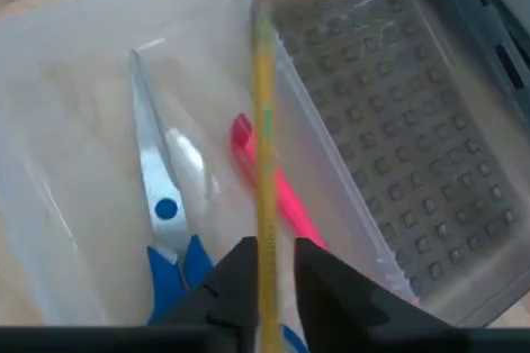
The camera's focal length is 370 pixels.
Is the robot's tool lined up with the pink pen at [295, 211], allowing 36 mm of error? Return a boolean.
True
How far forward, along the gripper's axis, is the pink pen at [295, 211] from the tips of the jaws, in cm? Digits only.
6.7
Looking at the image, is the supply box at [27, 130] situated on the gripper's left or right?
left
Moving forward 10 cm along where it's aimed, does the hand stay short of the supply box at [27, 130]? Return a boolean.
False
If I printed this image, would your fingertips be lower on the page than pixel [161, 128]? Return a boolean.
True
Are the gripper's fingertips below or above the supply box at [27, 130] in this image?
Below
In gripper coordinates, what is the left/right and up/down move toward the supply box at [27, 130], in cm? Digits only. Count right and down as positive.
-10.8, -2.3
